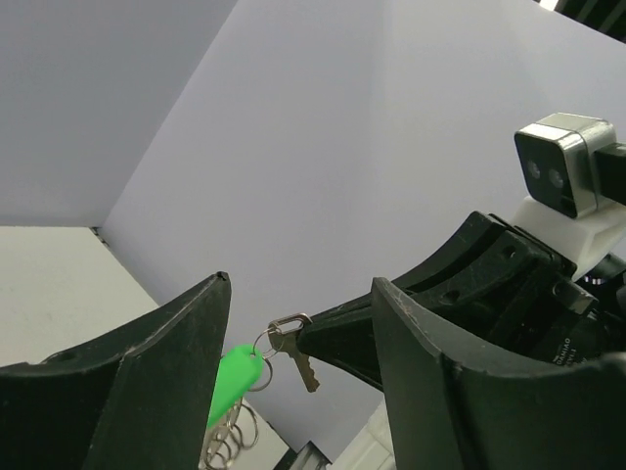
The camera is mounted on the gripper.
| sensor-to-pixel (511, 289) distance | 17 cm |
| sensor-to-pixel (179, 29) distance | 80 cm |
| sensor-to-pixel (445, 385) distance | 7 cm |
